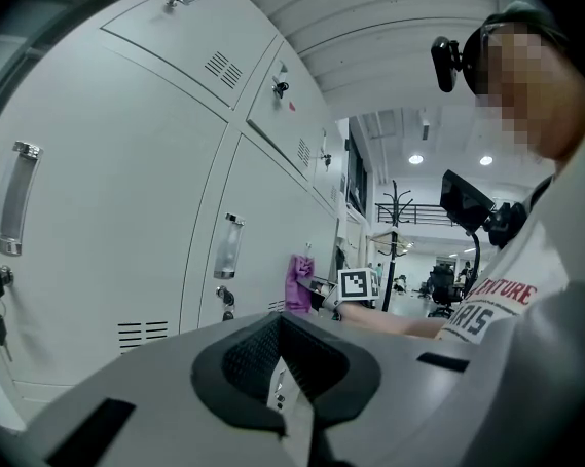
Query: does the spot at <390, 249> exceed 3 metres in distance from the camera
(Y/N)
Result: N
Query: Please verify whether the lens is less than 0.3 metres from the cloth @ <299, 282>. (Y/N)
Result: N
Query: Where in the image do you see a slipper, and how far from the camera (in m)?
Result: This photo doesn't show any slipper.
